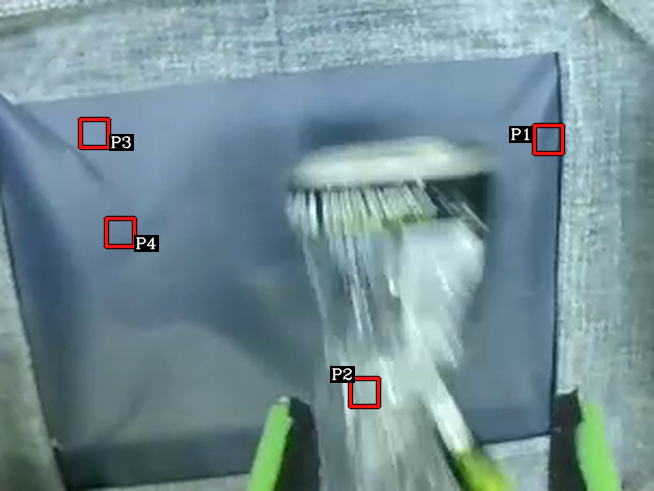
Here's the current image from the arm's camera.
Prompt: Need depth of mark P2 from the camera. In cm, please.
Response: About 29.4 cm.

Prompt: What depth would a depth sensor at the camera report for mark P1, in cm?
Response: About 27.7 cm.

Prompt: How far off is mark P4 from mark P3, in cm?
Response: About 3.7 cm.

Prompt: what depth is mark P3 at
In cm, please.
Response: About 26.7 cm.

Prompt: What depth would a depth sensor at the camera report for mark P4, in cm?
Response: About 27.8 cm.

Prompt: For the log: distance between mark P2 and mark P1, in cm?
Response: About 11.7 cm.

